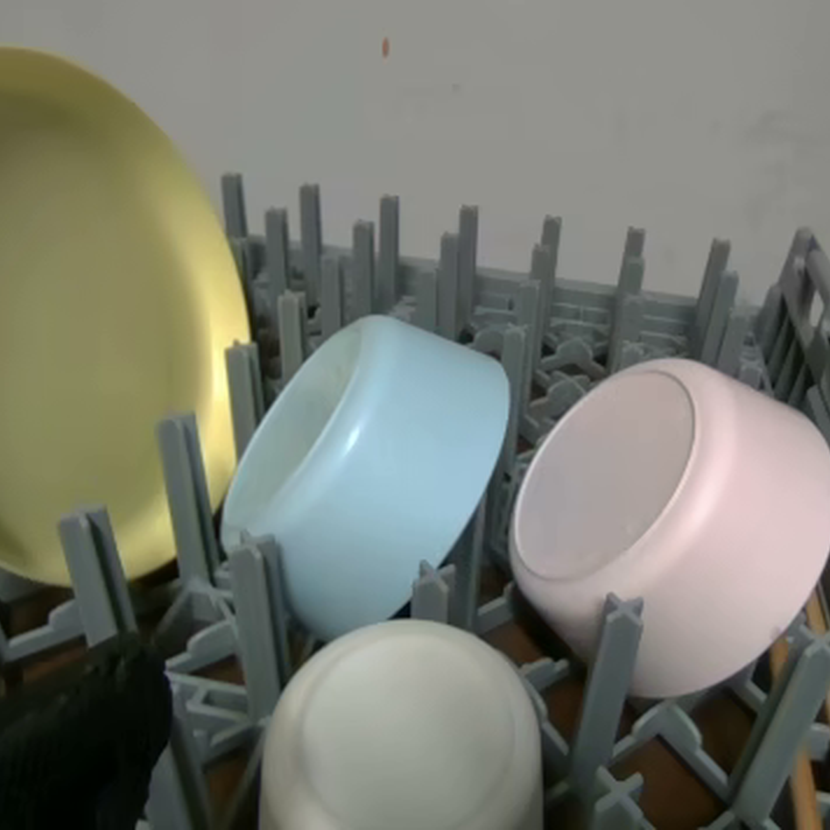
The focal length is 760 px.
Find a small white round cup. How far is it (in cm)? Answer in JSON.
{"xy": [402, 737], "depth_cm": 15.2}
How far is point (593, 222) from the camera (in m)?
0.576
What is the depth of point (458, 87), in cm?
54.2
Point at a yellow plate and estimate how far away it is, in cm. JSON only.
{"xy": [24, 297], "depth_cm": 26.3}
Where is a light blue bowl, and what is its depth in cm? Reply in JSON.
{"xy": [371, 455], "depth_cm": 22.3}
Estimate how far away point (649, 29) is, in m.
0.506
